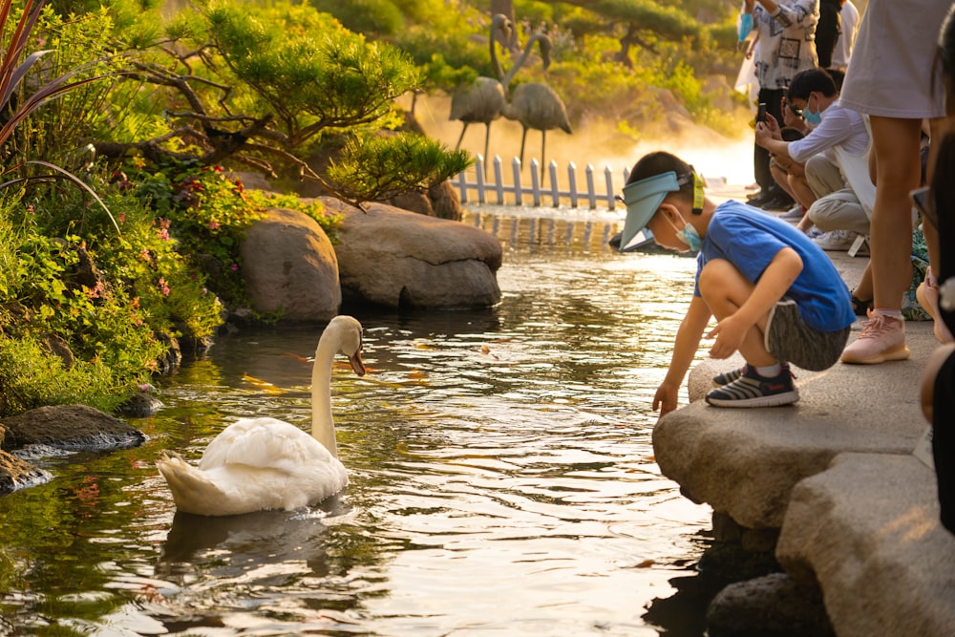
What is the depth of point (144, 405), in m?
6.535
